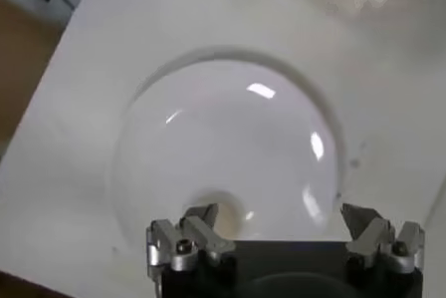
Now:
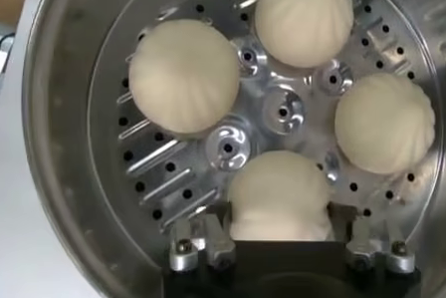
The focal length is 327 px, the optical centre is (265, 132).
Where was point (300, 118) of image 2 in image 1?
out of view
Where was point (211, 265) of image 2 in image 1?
on the gripper
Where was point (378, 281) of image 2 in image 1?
on the gripper
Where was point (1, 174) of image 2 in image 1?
out of view
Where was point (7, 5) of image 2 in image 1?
out of view
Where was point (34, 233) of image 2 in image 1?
out of view
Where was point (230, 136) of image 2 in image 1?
out of view
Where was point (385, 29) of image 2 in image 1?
out of view
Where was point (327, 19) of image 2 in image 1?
out of view
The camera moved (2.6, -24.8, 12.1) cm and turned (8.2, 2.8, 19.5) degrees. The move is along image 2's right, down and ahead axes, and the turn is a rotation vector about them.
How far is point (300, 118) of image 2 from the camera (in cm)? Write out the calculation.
Match in image 1: out of view, so can't triangulate
Estimated depth ≈ 25.3 cm
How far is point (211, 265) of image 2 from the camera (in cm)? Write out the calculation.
Match in image 1: it moves with the camera, so can't triangulate
Estimated depth ≈ 14.3 cm
